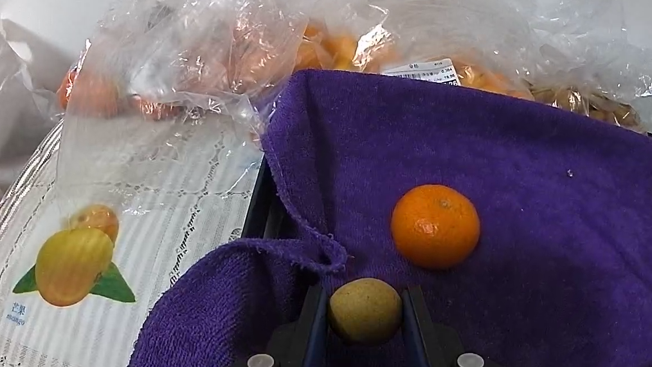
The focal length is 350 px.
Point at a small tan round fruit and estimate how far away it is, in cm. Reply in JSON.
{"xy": [364, 311], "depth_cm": 10.4}
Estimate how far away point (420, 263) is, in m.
0.149
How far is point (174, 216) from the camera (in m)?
0.164
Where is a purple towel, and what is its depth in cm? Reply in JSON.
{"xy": [538, 168], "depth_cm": 22.4}
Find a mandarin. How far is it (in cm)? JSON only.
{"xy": [435, 225], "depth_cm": 14.2}
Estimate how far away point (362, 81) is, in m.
0.211
